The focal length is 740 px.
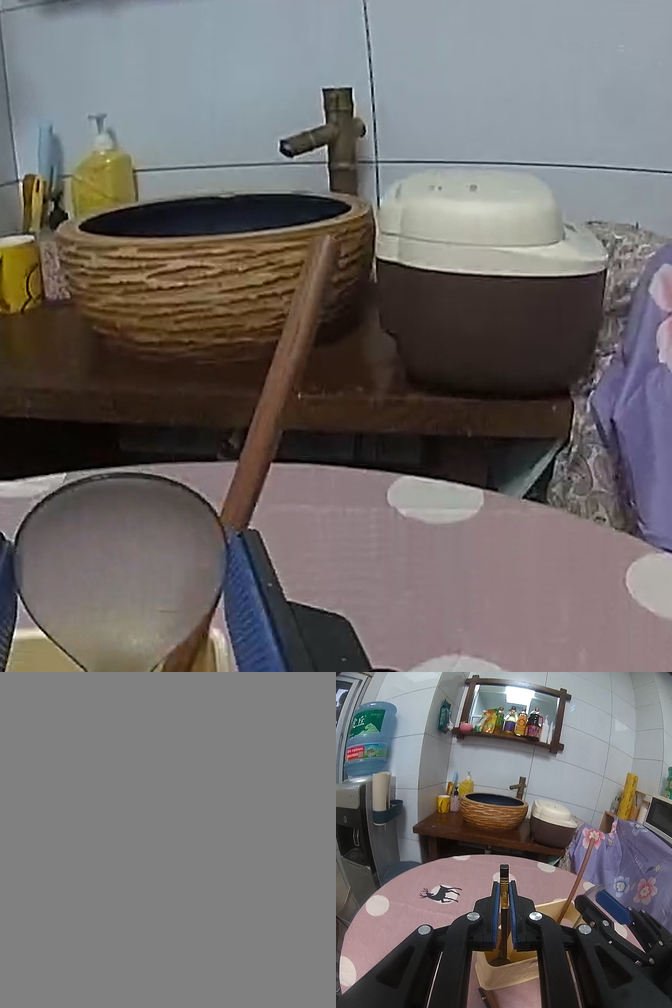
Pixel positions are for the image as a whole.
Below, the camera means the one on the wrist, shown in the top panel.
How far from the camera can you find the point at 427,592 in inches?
16.41

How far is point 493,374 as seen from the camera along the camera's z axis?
2.224ft

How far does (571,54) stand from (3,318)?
940mm

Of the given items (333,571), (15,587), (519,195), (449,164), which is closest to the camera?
(15,587)

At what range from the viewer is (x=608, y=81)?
40.74 inches

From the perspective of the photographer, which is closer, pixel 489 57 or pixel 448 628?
pixel 448 628

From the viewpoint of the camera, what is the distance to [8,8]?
1.04 metres

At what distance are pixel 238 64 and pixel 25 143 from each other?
1.244ft

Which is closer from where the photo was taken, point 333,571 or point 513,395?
point 333,571

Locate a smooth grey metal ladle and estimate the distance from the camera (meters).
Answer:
(120,563), 0.113 meters

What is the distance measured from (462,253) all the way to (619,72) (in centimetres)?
61.7

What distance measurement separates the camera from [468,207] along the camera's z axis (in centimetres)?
63.4

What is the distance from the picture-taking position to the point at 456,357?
0.68 metres

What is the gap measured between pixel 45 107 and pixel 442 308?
30.85 inches

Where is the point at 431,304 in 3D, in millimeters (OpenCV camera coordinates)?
(87, -28, 661)

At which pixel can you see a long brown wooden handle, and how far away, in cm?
(282, 391), 17.2 cm

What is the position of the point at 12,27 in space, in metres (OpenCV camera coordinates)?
(-0.500, -0.520, 1.045)

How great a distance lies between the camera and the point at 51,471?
0.89 m

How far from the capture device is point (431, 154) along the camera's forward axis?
1.09 metres
